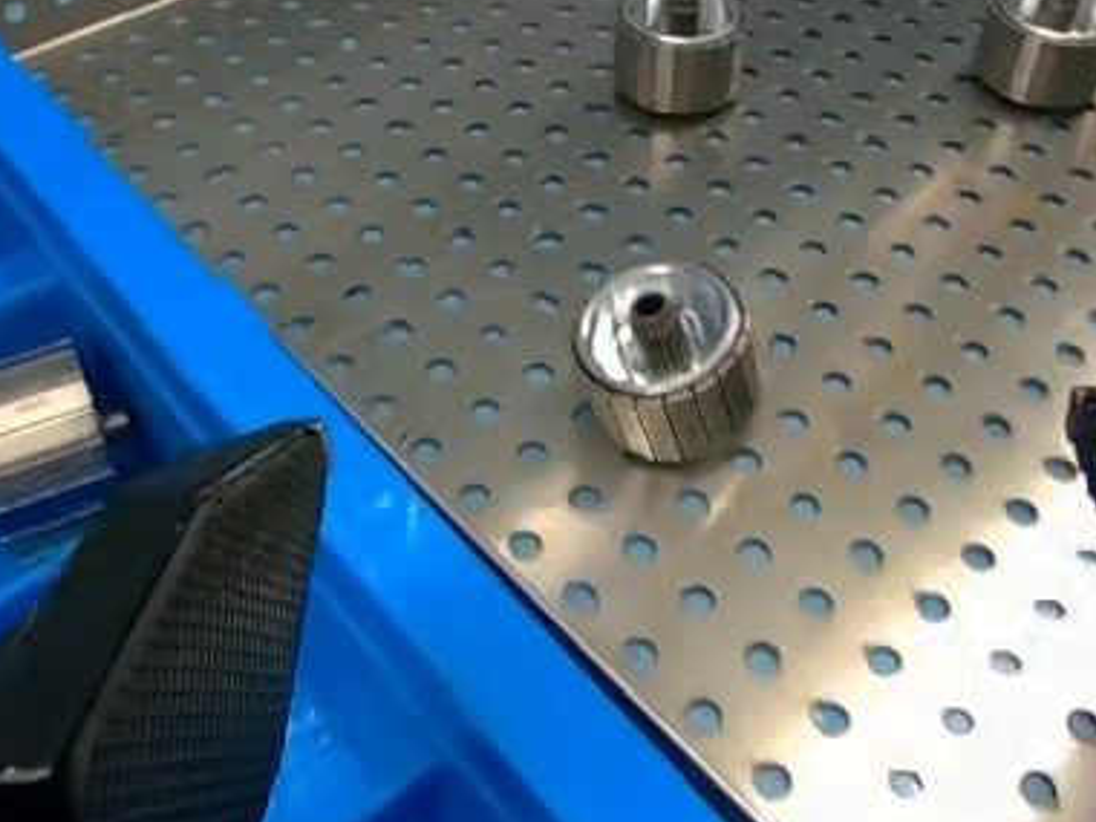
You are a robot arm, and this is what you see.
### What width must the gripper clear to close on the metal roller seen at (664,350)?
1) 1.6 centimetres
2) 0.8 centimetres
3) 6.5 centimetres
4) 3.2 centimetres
4)

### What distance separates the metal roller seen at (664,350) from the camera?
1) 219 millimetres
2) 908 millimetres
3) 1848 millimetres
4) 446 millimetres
1)

